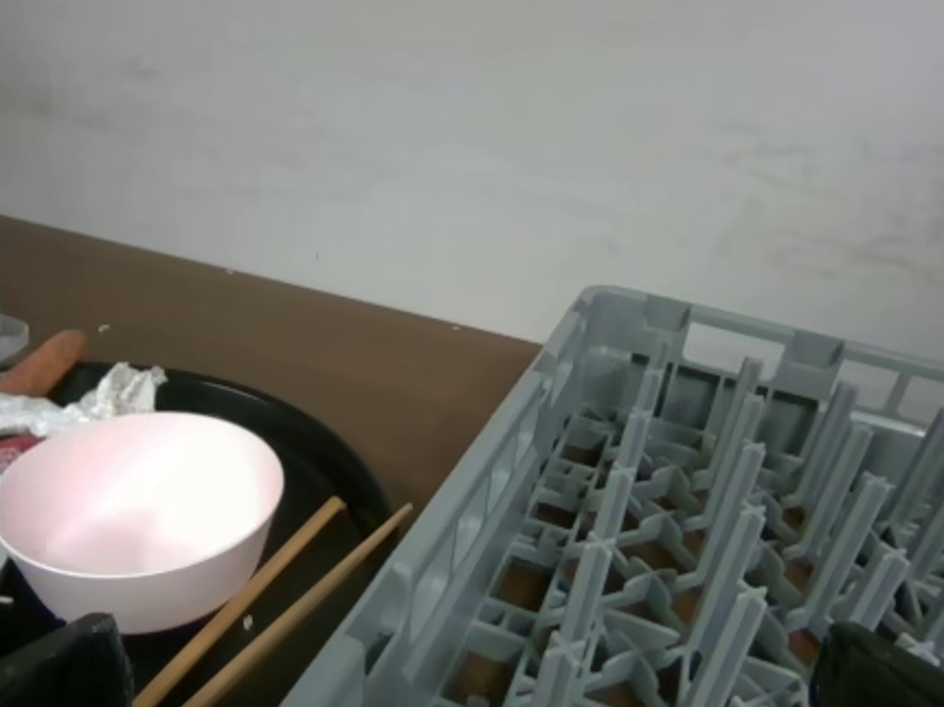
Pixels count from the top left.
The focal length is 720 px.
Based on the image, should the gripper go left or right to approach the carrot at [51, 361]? left
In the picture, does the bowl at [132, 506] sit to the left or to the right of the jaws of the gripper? left
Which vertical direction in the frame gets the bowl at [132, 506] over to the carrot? up
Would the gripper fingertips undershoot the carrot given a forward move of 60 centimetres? no
